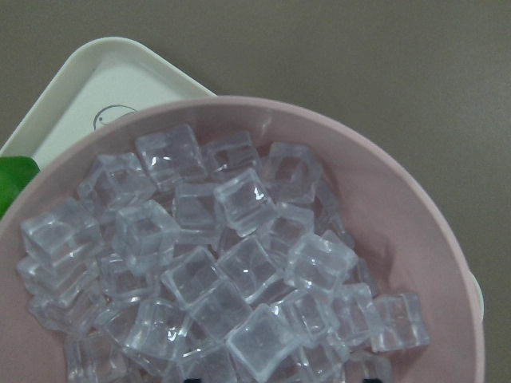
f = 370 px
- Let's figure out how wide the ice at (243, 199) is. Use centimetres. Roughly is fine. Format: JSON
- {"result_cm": 2}
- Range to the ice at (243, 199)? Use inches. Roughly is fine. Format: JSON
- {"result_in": 7}
